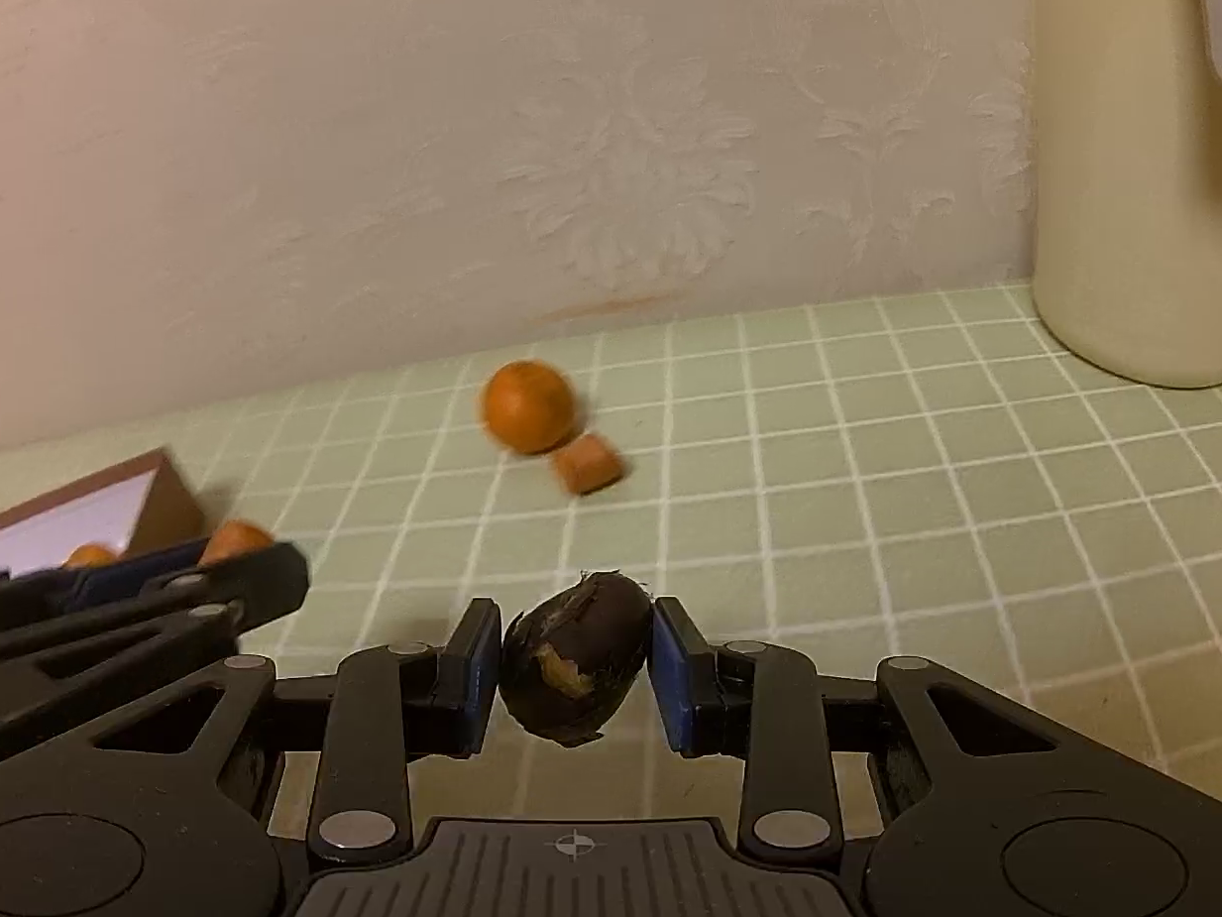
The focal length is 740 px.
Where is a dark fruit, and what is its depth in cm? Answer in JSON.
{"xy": [573, 658], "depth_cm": 12.5}
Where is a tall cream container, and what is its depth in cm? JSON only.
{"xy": [1134, 171], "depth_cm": 21.7}
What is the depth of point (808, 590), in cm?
23.7
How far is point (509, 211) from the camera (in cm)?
40.0
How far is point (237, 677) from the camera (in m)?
0.084
